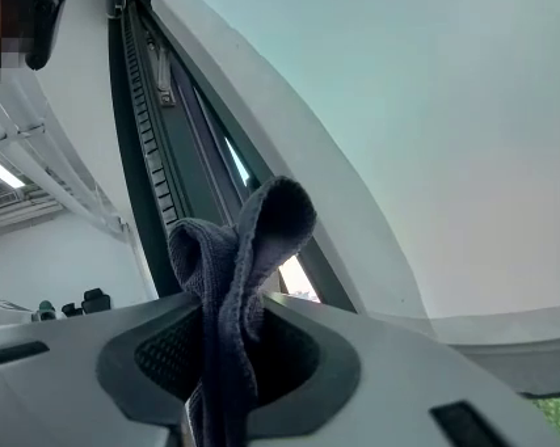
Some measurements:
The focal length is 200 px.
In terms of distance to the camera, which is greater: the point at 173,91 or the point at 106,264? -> point at 106,264
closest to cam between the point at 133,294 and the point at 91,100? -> point at 91,100
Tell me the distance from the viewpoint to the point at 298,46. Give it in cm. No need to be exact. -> 16
